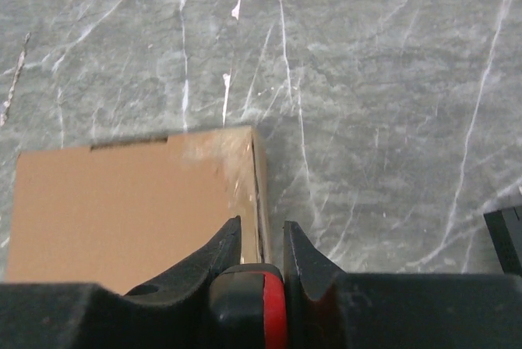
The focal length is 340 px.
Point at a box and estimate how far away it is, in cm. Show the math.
Location: (124, 202)
Endpoints: (11, 226), (266, 202)
Apparent size = √((266 - 11)² + (226 - 202)²) = 256 px
Real size ≈ 18.6 cm
Depth = focal length × real size / apparent size = 340 × 18.6 / 256 = 24.7 cm
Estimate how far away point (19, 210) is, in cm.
24.4
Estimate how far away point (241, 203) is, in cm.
22.6
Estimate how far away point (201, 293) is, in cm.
7.4
